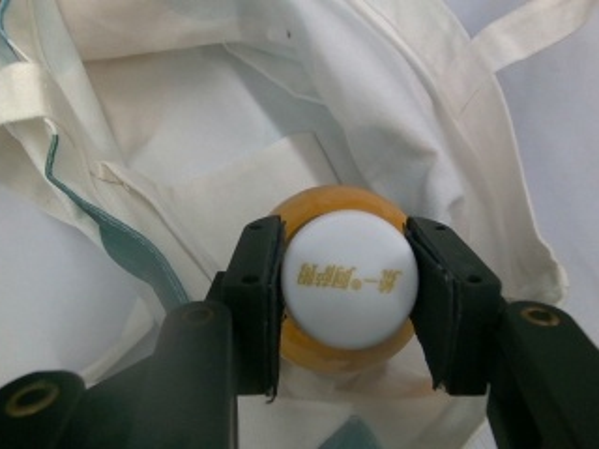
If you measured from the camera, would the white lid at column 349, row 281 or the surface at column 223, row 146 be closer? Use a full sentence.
In this photo, of the white lid at column 349, row 281 and the surface at column 223, row 146, the one closer to the camera is the white lid at column 349, row 281.

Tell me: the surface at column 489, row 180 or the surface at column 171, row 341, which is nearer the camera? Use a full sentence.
Of the surface at column 489, row 180 and the surface at column 171, row 341, the shallower in depth is the surface at column 171, row 341.

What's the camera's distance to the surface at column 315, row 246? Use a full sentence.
The estimated depth of the surface at column 315, row 246 from the camera is 3.5 in.

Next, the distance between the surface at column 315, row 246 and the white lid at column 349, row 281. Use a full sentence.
distance from the surface at column 315, row 246 to the white lid at column 349, row 281 is roughly 0.4 in

